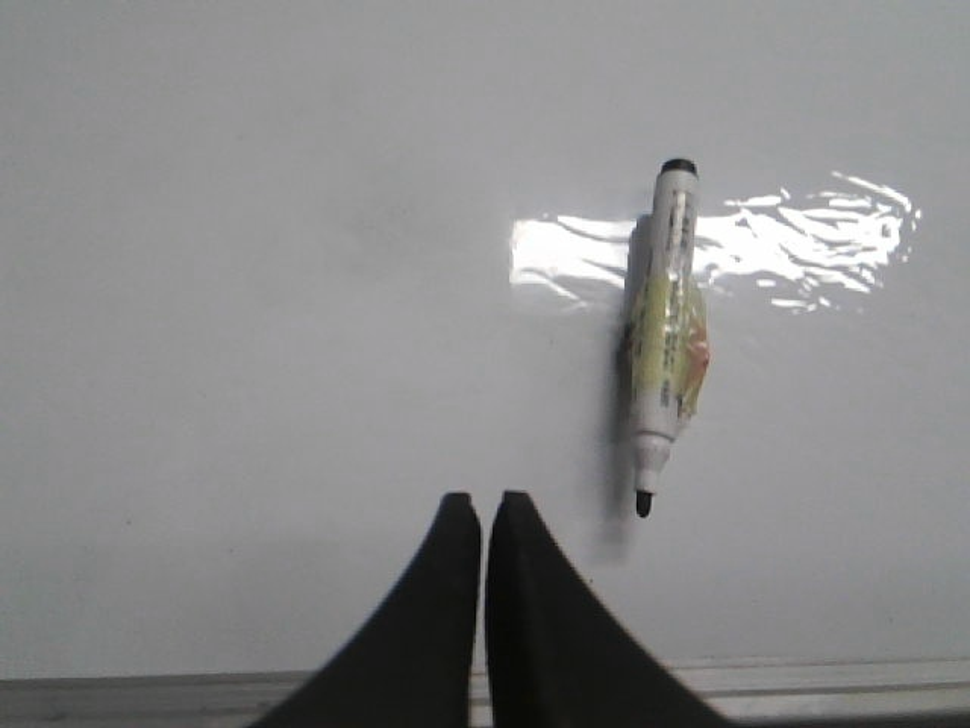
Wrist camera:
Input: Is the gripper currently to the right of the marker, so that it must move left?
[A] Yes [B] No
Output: B
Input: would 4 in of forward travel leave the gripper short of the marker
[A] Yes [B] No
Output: A
